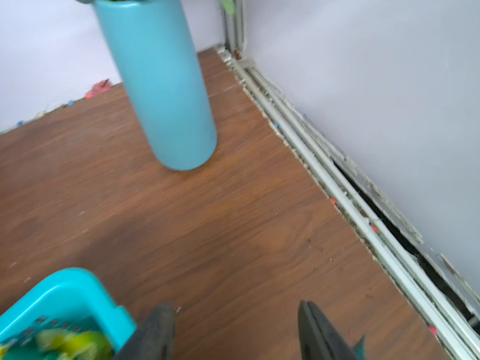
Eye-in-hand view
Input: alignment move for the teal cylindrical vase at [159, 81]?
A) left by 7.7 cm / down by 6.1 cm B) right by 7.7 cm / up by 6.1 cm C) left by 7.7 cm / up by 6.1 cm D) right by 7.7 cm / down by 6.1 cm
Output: C) left by 7.7 cm / up by 6.1 cm
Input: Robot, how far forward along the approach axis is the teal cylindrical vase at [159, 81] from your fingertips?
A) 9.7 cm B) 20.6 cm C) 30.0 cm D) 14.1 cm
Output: B) 20.6 cm
